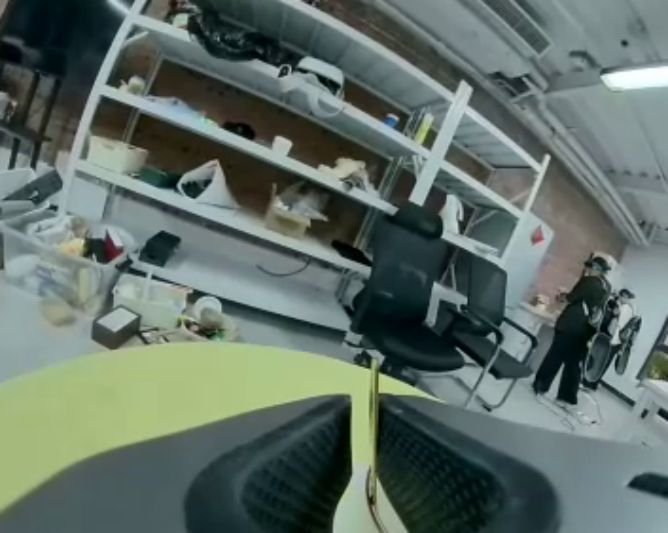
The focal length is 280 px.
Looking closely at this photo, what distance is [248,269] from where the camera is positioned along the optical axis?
2.413m

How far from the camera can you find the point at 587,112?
2408mm

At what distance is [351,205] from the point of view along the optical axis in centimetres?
258.0

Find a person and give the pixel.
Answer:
(585,326)

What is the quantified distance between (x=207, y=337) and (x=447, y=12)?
10.103ft

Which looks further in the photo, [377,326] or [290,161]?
[290,161]

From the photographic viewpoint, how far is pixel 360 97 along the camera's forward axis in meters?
2.340

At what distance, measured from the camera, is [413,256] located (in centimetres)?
183.9

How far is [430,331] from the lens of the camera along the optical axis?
1.767 metres

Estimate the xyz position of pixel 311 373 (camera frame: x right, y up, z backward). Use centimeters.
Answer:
(-3.4, -15.3, -40.1)

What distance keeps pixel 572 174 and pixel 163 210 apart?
202.27 inches

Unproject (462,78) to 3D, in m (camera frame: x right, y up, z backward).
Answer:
(1.333, 2.021, -2.525)

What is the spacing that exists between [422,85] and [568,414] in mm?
3695

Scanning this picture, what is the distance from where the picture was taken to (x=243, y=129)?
162.2 centimetres

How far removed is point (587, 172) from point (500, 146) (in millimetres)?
2122

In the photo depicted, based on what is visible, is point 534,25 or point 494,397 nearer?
point 534,25

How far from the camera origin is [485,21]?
173.6cm

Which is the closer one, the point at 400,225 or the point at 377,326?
the point at 377,326
